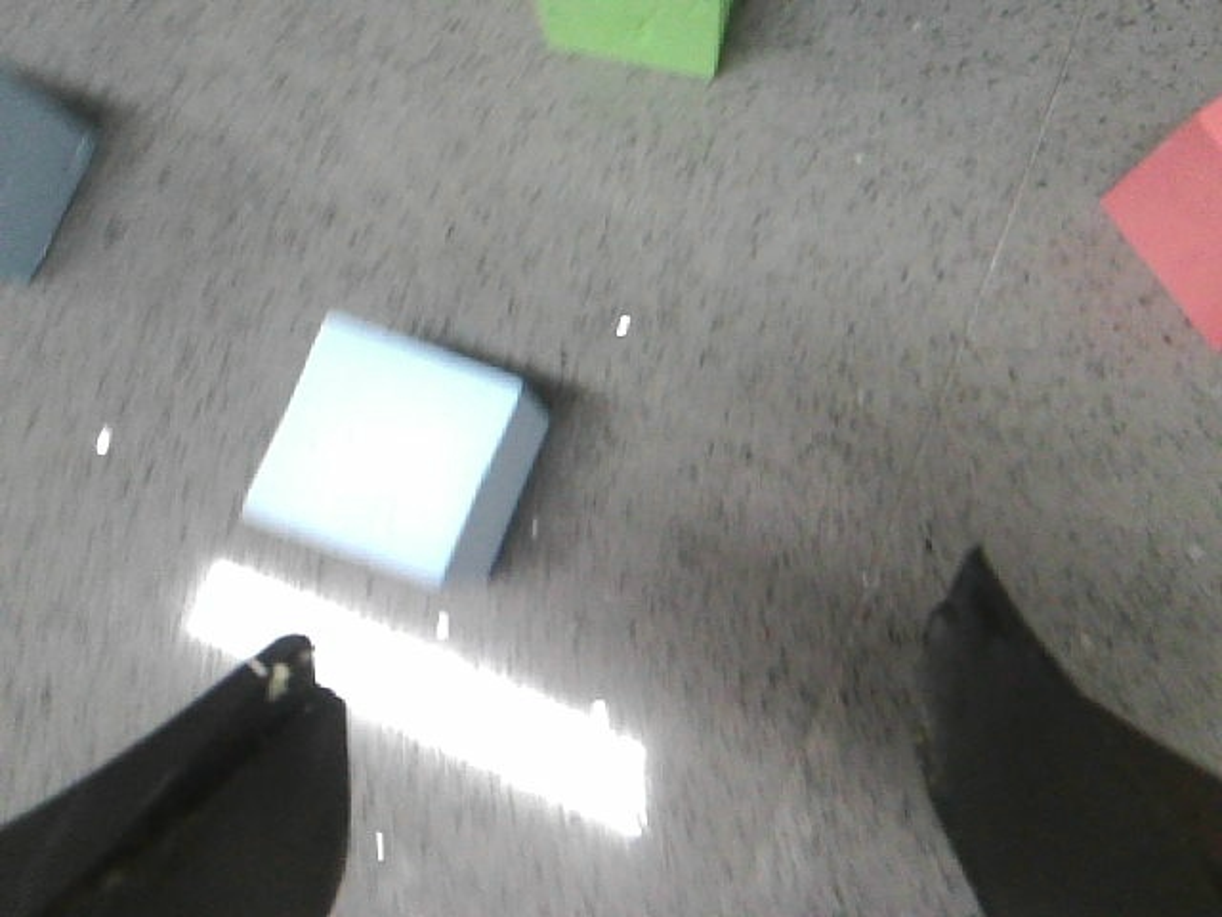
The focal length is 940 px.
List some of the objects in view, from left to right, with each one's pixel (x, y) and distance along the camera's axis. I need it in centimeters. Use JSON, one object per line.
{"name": "light blue cube", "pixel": [392, 453], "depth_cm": 25.1}
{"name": "red cube", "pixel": [1169, 207], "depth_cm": 28.2}

